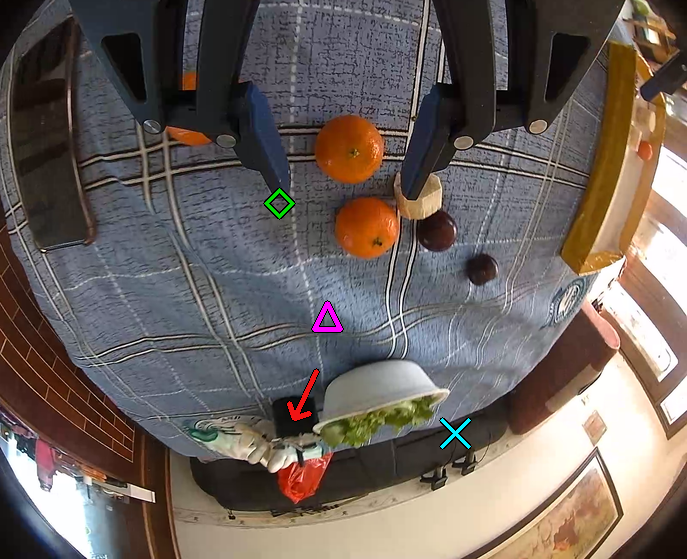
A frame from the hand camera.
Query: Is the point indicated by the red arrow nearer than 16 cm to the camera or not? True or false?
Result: false
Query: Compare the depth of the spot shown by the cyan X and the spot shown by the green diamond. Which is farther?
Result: the spot shown by the cyan X
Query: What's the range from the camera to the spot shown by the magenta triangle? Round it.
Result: roughly 19 cm
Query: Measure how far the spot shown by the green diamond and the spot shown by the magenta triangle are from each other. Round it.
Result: roughly 9 cm
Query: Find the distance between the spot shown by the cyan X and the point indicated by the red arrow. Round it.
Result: roughly 138 cm
